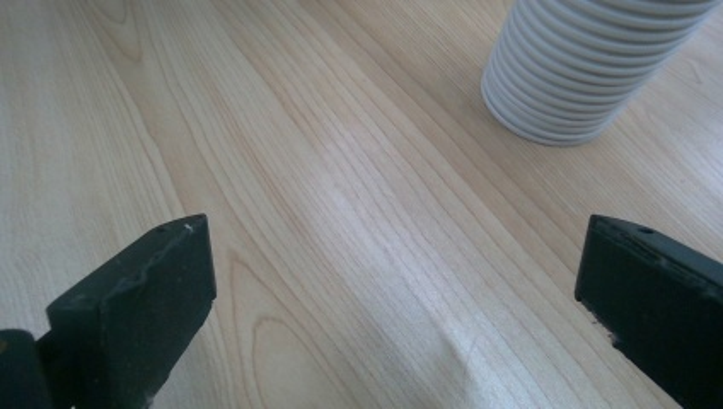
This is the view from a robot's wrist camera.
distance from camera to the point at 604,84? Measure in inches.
That's 6.2 in.

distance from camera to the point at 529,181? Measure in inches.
That's 7.2 in.

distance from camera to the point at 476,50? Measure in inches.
That's 9.0 in.

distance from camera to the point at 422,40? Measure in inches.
That's 9.1 in.

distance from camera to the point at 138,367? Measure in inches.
That's 2.4 in.

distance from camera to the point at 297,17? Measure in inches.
That's 9.4 in.

